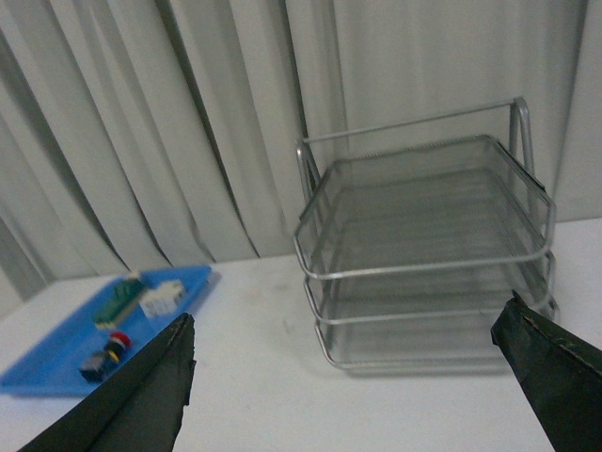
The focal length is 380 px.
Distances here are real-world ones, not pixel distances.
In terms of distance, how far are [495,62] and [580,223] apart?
1.026 ft

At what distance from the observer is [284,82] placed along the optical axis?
594mm

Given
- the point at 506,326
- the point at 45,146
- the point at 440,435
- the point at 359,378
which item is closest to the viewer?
the point at 506,326

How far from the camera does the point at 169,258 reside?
33.05 inches

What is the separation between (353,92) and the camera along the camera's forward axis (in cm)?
60.7

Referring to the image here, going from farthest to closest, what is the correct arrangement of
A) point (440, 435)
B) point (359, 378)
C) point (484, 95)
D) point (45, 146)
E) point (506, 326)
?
point (45, 146) > point (484, 95) > point (359, 378) > point (440, 435) > point (506, 326)

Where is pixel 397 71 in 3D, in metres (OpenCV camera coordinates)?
(0.150, -0.249, 0.583)

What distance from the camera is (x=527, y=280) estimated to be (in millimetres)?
487

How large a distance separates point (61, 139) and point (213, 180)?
0.996 feet

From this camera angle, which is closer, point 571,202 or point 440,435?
point 440,435

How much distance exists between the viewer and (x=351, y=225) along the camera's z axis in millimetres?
688

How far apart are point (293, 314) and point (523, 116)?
1.381ft

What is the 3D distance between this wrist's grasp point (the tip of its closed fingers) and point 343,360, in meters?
0.420

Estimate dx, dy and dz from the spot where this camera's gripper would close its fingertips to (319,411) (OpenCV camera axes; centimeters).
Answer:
(1.3, 18.6, 33.1)

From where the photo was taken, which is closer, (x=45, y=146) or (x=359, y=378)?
(x=359, y=378)

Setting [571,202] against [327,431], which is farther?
[571,202]

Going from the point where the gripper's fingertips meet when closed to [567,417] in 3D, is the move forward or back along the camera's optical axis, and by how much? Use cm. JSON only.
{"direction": "back", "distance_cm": 2.2}

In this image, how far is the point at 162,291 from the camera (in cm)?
69.6

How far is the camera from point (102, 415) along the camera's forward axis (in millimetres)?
65

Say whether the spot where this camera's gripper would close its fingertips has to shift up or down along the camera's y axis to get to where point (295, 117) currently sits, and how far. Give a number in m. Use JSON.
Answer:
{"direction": "up", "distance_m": 0.212}

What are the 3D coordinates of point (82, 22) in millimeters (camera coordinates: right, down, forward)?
(-359, -342, 609)

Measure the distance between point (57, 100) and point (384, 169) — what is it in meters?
0.608

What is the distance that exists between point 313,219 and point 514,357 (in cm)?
40.9

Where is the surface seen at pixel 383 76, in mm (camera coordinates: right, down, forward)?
(130, -243, 590)

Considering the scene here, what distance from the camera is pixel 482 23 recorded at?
1.744ft

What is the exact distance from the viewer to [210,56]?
60.0 cm

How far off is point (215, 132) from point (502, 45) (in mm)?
469
